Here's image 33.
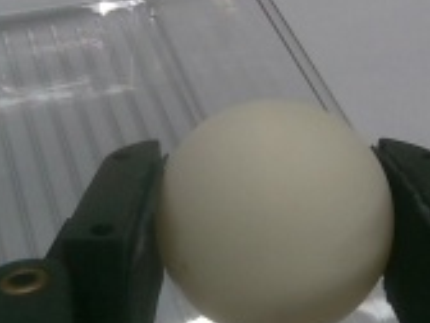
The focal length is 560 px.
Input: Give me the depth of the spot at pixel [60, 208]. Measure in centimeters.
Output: 19.8
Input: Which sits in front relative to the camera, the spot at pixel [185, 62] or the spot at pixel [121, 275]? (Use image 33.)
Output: spot at pixel [121, 275]
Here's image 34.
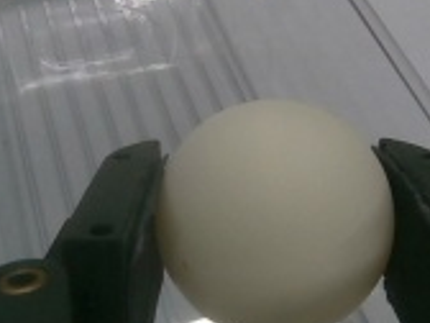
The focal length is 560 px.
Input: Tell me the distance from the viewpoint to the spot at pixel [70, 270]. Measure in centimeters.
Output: 7.3
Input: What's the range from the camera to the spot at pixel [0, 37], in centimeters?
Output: 21.5
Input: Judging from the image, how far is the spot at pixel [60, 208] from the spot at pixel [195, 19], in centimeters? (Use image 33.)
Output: 11.4
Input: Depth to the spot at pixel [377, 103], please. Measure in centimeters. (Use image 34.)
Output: 22.2
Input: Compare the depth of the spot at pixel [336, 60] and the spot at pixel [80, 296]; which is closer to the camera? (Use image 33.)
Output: spot at pixel [80, 296]
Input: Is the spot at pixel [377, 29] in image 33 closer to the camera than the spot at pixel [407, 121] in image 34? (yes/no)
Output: No
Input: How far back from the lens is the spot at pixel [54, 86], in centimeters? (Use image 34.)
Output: 20.7
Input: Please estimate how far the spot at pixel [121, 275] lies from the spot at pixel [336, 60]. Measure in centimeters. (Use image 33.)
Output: 20.8
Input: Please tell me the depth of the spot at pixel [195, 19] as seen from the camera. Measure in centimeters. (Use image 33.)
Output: 26.0
